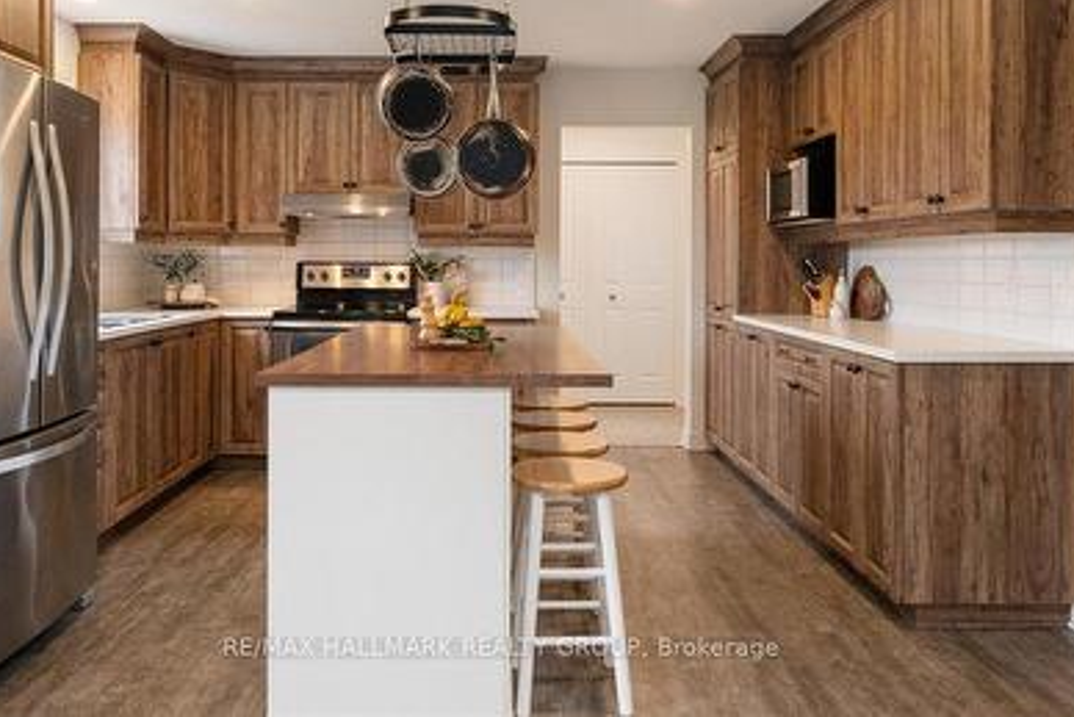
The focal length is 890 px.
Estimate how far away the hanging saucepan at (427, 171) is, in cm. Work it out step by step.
Opposite edges: (398, 168), (457, 168)
Real size: about 22.5 cm
Size in the image = 457 - 398 = 59 px
Depth = focal length * real size / size in the image = 890 * 22.5 / 59 = 339.4 cm
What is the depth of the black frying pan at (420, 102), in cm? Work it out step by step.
Opposite edges: (376, 102), (454, 102)
Real size: about 26.7 cm
Size in the image = 454 - 376 = 78 px
Depth = focal length * real size / size in the image = 890 * 26.7 / 78 = 304.7 cm
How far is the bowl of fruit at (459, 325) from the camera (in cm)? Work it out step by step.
Opposite edges: (417, 335), (491, 335)
Real size: about 25.3 cm
Size in the image = 491 - 417 = 74 px
Depth = focal length * real size / size in the image = 890 * 25.3 / 74 = 304.3 cm
